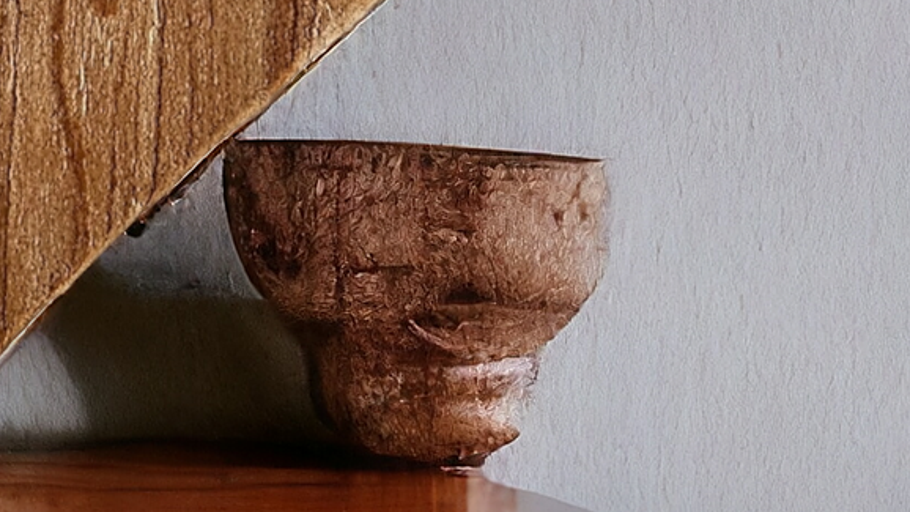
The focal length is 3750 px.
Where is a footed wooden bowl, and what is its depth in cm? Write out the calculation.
Position in the image: (416, 278)
Endpoints: (225, 189), (553, 336)
Span in pixels = √((553 - 225)² + (336 - 189)²) = 359 px
Actual span ≈ 9.9 cm
Distance = focal length · actual span / span in pixels = 3750 · 9.9 / 359 = 103.4 cm
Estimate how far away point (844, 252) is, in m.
1.12
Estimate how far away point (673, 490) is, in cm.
111.4
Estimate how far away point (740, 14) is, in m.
1.13
